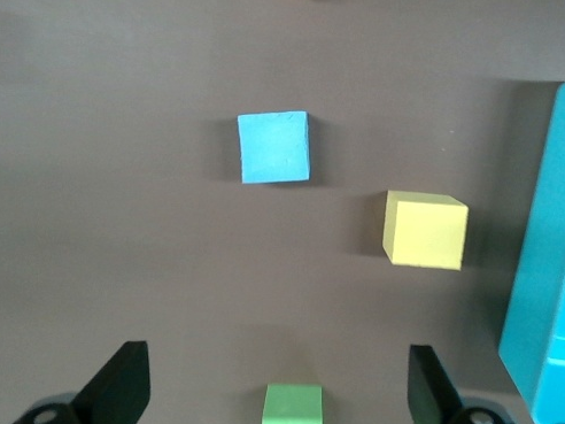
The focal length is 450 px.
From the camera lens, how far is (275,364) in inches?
19.78

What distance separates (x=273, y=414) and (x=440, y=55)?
39.7cm

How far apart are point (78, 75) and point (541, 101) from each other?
464 millimetres

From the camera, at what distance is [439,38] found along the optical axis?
16.41 inches

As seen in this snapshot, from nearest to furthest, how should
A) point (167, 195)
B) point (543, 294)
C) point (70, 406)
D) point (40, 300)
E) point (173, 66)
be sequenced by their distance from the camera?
point (70, 406) < point (543, 294) < point (173, 66) < point (167, 195) < point (40, 300)

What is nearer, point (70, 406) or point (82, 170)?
point (70, 406)

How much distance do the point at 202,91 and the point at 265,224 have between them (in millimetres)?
149

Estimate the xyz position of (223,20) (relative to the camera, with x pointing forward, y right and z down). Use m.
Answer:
(0.428, -0.057, -0.187)

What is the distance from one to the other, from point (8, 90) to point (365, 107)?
14.17 inches

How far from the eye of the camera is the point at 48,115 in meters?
0.460

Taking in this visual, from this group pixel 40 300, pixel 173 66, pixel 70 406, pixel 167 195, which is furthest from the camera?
pixel 40 300

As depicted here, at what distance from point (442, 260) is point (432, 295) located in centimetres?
9.1

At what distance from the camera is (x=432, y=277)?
0.468 meters

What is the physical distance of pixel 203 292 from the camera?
49.0cm

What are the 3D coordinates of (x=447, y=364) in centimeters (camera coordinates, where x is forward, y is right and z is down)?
(48.8, 18.3, 17.0)

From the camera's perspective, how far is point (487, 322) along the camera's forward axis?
1.558ft

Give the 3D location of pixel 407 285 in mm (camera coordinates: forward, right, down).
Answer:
(472, 134, 79)

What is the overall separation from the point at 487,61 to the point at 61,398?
1.932 feet

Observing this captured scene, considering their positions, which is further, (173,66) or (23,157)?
(23,157)

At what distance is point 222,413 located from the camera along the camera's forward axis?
52.0 cm

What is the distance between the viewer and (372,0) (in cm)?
41.4

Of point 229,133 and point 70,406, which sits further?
point 229,133

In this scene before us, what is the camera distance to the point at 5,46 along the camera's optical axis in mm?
449
